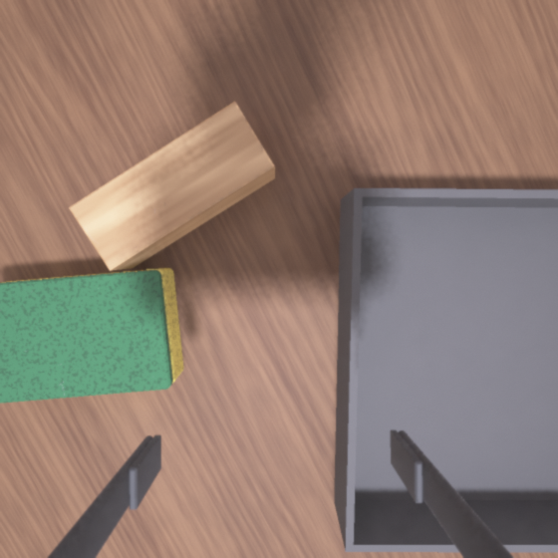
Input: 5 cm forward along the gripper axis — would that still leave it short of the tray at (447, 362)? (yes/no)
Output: yes
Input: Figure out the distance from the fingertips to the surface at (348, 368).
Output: The straight-line distance between the gripper tips and the surface at (348, 368) is 6.3 cm.
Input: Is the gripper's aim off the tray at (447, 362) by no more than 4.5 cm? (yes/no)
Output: no
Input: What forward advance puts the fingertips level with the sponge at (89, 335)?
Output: The forward distance from the fingertips along the approach axis to the sponge at (89, 335) is 5.3 cm.
